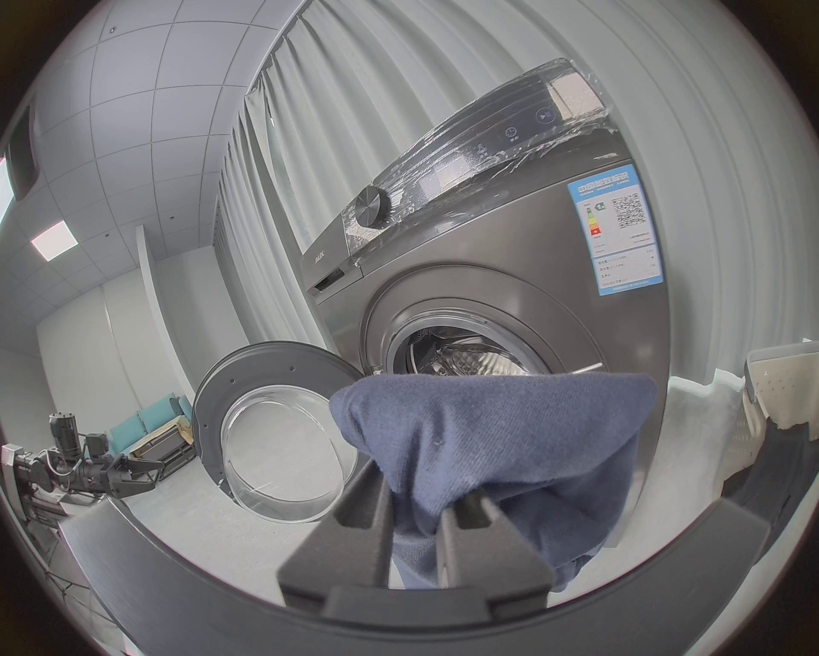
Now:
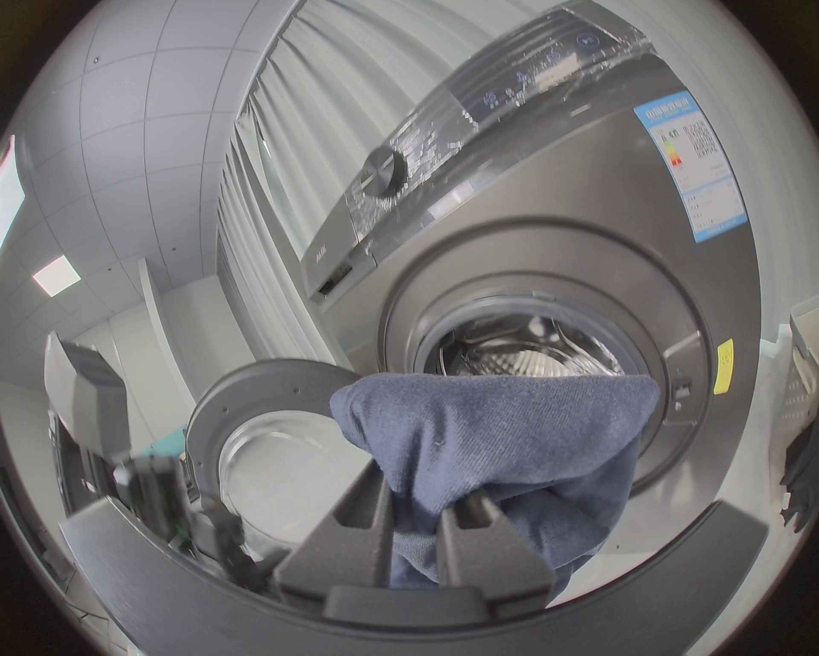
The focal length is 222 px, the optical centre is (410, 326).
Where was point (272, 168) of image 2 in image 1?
[278, 149]
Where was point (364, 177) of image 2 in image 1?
[358, 204]
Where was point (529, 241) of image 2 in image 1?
[472, 278]
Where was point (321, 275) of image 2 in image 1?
[318, 274]
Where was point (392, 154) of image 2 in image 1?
[379, 193]
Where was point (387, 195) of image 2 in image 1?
[373, 225]
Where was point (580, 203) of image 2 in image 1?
[510, 256]
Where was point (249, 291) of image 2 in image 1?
[245, 266]
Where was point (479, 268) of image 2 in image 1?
[437, 291]
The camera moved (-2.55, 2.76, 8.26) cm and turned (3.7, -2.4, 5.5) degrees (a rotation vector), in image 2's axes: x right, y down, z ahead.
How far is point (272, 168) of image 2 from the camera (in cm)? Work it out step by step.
Same point in image 1: (278, 149)
Lens distortion: too large to triangulate
Depth ≈ 118.2 cm
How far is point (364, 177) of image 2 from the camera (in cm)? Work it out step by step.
Same point in image 1: (358, 204)
Lens distortion: too large to triangulate
Depth ≈ 22.6 cm
